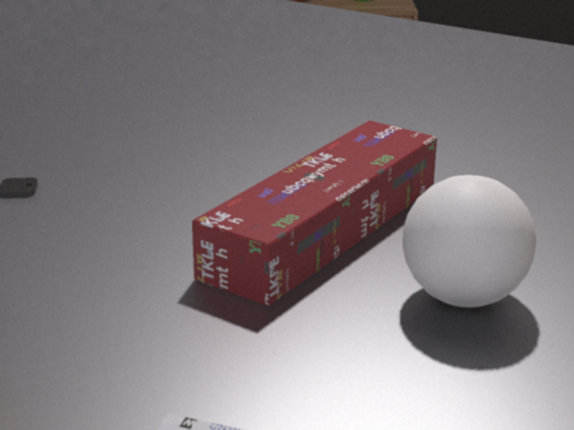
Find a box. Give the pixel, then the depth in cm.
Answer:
(311,210), 57.8 cm

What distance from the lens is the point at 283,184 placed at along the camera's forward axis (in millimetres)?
609

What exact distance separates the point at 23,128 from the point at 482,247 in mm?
390

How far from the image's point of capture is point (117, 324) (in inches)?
21.38

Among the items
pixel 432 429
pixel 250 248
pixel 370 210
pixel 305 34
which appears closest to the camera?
pixel 432 429

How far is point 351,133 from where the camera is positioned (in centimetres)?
67.8

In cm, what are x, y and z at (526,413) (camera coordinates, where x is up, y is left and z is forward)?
(-8.7, -10.5, 47.9)

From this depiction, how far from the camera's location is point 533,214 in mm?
659

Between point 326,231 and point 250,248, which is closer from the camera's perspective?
point 250,248

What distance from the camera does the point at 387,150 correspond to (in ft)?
2.14

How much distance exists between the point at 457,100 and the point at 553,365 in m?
0.36

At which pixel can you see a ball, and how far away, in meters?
(469, 241), 0.521 meters

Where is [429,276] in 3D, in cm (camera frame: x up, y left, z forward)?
(-3.0, -7.0, 53.6)

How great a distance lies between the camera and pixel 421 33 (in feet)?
3.28

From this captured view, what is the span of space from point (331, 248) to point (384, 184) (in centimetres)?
5.9

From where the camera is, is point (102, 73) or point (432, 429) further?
point (102, 73)

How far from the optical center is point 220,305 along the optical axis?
1.837ft

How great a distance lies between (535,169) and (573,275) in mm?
143

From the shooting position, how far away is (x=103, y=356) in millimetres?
517
